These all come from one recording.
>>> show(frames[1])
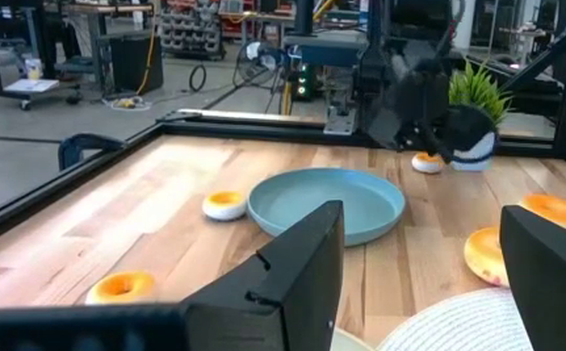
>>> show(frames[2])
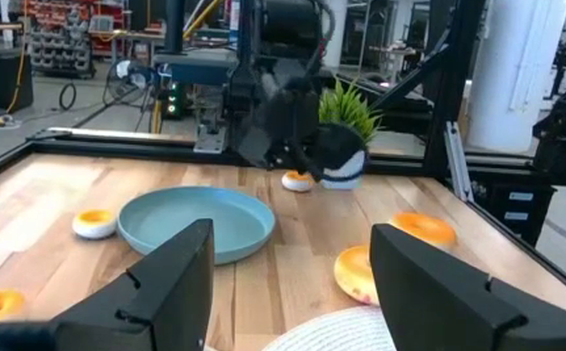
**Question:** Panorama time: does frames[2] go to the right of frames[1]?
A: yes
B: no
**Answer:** A

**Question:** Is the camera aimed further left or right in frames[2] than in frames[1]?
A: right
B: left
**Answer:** A

